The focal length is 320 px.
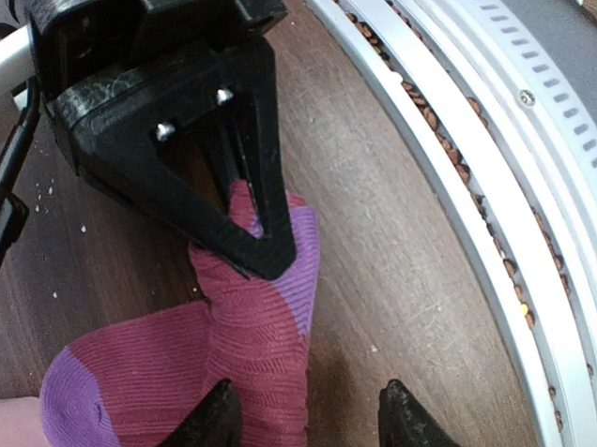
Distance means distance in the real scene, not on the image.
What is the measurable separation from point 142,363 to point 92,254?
61 mm

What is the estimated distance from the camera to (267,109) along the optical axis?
0.098m

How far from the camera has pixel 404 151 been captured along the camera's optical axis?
13.8 cm

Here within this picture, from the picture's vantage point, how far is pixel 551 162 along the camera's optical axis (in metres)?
0.129

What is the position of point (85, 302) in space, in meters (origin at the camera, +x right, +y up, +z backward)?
(-0.109, -0.039, -0.134)

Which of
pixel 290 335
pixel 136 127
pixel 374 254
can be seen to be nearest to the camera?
pixel 136 127

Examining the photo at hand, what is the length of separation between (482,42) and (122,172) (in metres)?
0.195

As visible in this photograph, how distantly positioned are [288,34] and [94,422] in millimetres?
234

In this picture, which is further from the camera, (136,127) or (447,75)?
(447,75)

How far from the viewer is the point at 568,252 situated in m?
0.121

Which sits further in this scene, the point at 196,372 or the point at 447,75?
the point at 447,75

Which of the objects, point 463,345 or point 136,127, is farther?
point 463,345

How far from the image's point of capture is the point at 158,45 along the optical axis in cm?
6.5

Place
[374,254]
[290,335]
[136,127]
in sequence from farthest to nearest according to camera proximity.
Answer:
[374,254]
[290,335]
[136,127]

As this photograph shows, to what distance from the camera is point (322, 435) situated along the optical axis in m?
0.116

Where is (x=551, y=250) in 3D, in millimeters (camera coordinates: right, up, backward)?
(126, -13, -123)

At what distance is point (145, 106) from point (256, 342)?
0.265 ft

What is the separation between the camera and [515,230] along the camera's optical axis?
0.415ft

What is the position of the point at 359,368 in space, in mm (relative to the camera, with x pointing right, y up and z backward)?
(25, -61, -121)

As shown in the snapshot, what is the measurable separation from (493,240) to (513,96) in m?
0.085

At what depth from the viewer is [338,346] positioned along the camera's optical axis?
0.123 metres

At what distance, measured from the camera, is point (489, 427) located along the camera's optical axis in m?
0.109

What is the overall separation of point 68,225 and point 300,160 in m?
0.130
